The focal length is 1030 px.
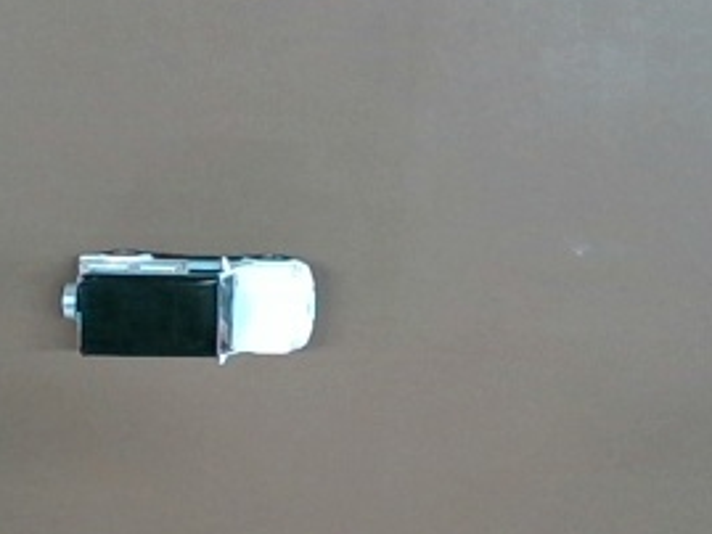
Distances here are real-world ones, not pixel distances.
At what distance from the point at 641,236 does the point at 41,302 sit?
1.112 ft

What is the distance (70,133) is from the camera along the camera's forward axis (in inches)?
21.52

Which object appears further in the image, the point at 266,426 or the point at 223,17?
the point at 266,426

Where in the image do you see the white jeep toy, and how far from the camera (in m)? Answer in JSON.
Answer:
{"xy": [197, 307], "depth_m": 0.522}

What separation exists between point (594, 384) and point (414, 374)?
0.344 ft

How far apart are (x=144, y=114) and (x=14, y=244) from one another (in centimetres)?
10.1

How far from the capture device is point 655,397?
1.992ft

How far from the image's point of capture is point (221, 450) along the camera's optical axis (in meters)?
0.586

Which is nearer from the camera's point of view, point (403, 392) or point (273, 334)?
point (273, 334)

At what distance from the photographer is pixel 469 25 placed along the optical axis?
55.9 centimetres

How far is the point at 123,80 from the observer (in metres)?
0.545

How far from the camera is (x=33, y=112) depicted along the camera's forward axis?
542 mm

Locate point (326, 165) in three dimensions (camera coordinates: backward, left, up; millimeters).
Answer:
(-564, 17, 56)

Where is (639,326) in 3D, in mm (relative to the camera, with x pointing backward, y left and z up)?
(-599, -161, -34)

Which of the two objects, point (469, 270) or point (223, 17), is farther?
point (469, 270)

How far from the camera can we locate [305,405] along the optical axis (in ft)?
1.924

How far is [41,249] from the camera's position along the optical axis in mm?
556

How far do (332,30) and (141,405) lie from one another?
23.4cm
